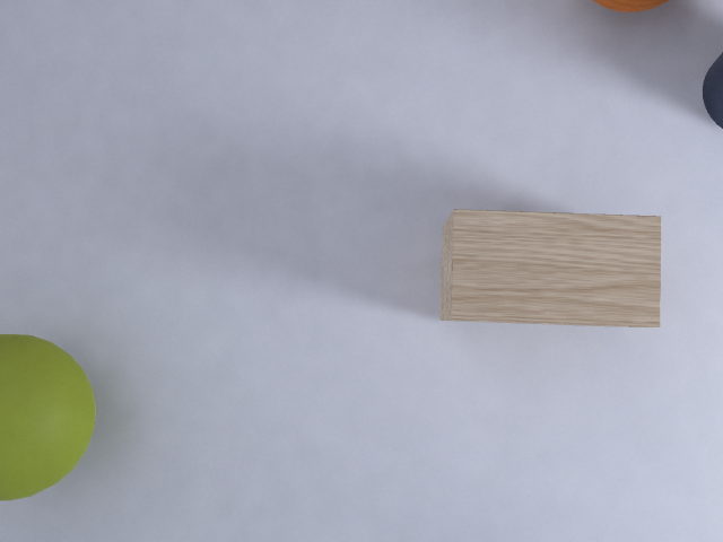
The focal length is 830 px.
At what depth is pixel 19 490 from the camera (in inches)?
15.62

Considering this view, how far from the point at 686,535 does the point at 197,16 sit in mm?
389

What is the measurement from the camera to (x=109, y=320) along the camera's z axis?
458mm

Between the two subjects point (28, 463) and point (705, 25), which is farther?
point (705, 25)

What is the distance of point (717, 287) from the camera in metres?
0.45

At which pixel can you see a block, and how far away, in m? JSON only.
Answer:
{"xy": [551, 269], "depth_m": 0.387}

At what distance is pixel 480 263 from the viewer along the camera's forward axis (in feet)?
1.27

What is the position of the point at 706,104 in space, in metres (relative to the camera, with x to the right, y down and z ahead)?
(0.189, -0.091, 0.456)

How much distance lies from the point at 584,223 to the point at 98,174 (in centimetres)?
26.3

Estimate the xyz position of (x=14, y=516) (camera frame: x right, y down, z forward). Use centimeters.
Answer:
(-18.8, 13.3, 45.2)

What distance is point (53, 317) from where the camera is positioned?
1.506 feet

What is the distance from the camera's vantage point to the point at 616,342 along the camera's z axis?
0.45m

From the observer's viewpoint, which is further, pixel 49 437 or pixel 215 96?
pixel 215 96

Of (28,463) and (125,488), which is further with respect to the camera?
(125,488)

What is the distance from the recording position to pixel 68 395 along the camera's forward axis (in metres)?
0.40

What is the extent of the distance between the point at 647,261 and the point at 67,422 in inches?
11.18

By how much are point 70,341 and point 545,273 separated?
0.845 ft

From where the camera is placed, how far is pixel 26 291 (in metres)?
0.46
